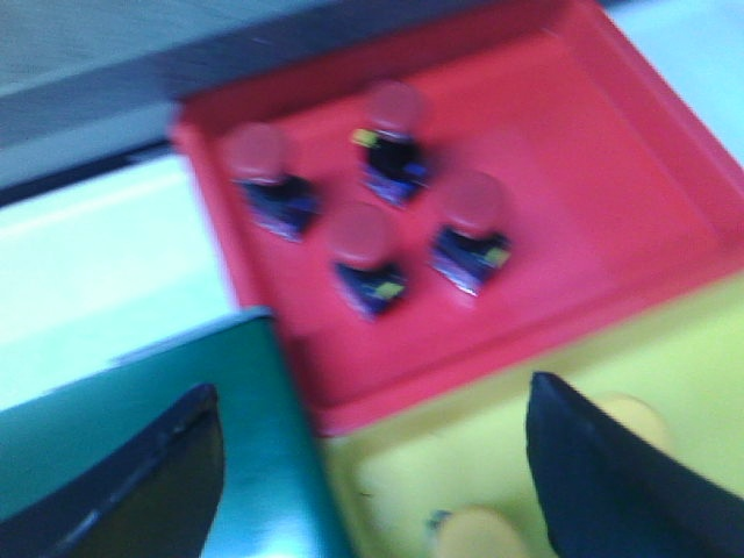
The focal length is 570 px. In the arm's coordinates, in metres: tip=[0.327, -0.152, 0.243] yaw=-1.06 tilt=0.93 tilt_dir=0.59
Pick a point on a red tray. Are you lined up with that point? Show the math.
Red tray: pixel (546, 104)
Where the gripper would land if lowered straight down: (427, 547)
Gap right in the picture ≈ 0.114 m
Gap up in the picture ≈ 0.295 m
Picture right, in the arm's axes = (cos(yaw), sin(yaw)) = (cos(-1.06), sin(-1.06)) = (0.489, -0.872)
Picture up, in the arm's axes = (-sin(yaw), cos(yaw)) = (0.872, 0.489)
Move = gap right * picture right + gap up * picture up = 0.114 * (0.489, -0.872) + 0.295 * (0.872, 0.489) = (0.313, 0.045) m
Goal = tip + move = (0.327, -0.152) + (0.313, 0.045) = (0.640, -0.107) m
Distance to move = sqrt(0.313^2 + 0.045^2) = 0.316 m
Lined up (within 0.02 m)? 0.316 >= 0.02, so no
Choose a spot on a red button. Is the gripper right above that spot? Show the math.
Red button: pixel (363, 231)
Where the gripper would land if lowered straight down: (427, 547)
Gap right in the picture ≈ -0.019 m
Gap up in the picture ≈ 0.140 m
Picture right, in the arm's axes = (cos(yaw), sin(yaw)) = (cos(-1.06), sin(-1.06)) = (0.489, -0.872)
Picture up, in the arm's axes = (-sin(yaw), cos(yaw)) = (0.872, 0.489)
Move = gap right * picture right + gap up * picture up = -0.019 * (0.489, -0.872) + 0.140 * (0.872, 0.489) = (0.113, 0.085) m
Goal = tip + move = (0.327, -0.152) + (0.113, 0.085) = (0.440, -0.067) m
Distance to move = sqrt(0.113^2 + 0.085^2) = 0.141 m
Lined up (within 0.02 m)? 0.141 >= 0.02, so no
